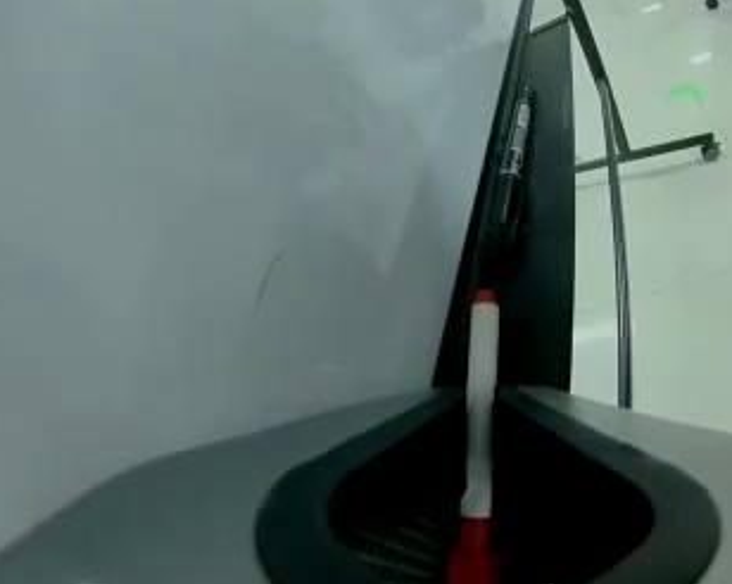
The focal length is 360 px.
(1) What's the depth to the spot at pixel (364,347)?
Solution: Roughly 11.0cm
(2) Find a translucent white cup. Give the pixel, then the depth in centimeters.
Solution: Translucent white cup not visible
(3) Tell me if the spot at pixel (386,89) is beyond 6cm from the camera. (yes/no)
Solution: Yes
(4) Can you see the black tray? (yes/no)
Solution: Yes
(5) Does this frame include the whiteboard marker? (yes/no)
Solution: Yes
